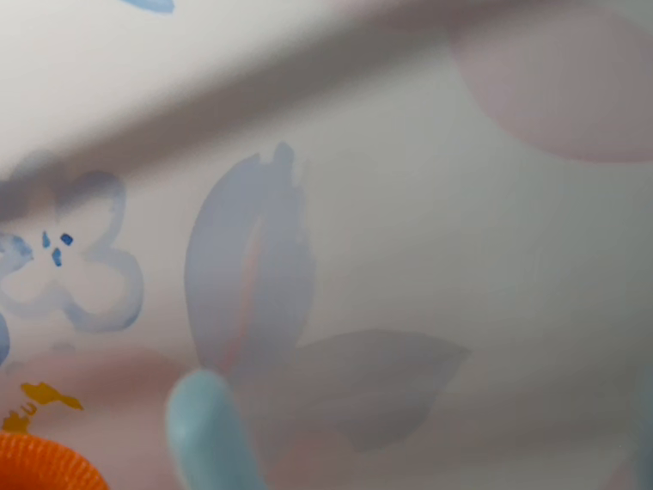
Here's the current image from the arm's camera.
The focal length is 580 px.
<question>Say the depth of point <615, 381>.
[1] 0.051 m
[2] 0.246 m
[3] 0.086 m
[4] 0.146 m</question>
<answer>[2]</answer>
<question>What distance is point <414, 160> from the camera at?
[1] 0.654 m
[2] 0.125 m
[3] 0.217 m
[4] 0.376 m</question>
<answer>[3]</answer>
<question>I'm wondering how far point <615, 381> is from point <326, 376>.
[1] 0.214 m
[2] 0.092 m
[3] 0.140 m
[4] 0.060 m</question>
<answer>[2]</answer>
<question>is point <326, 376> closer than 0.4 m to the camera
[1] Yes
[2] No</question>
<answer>[1]</answer>
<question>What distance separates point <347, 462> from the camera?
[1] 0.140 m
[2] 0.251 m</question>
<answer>[2]</answer>
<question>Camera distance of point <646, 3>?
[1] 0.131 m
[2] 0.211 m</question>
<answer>[2]</answer>
